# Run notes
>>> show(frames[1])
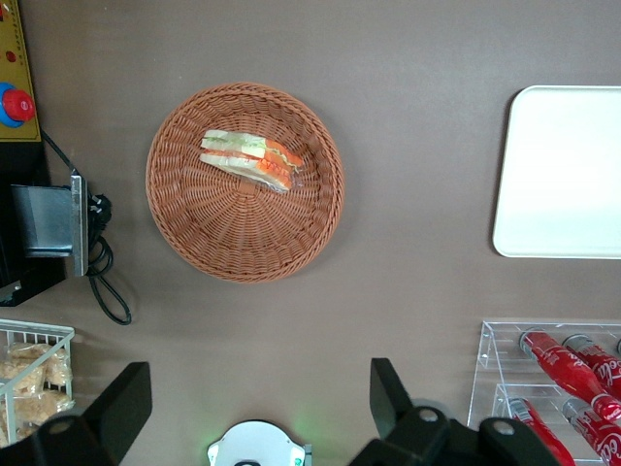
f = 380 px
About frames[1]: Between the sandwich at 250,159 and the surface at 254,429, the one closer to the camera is the sandwich at 250,159.
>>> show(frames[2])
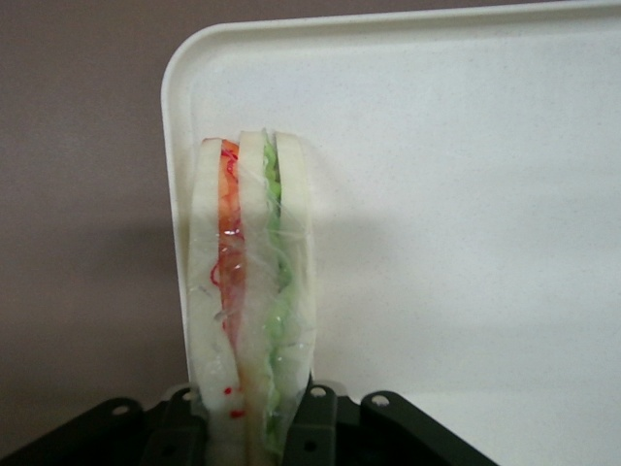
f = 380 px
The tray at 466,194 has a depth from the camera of 193 millimetres.
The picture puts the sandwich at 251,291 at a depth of 129 millimetres.
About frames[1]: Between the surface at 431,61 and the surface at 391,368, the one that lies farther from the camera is the surface at 431,61.
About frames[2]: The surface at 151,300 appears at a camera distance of 212 millimetres.
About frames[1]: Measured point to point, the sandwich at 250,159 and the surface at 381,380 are 385 millimetres apart.
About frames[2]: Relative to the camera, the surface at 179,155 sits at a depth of 196 millimetres.
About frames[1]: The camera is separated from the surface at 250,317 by 664 millimetres.
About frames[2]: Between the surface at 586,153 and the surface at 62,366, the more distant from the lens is the surface at 62,366.
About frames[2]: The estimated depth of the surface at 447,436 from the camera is 95 millimetres.
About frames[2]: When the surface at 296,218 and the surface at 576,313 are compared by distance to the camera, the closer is the surface at 296,218.
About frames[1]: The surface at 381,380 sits 128 millimetres from the camera.
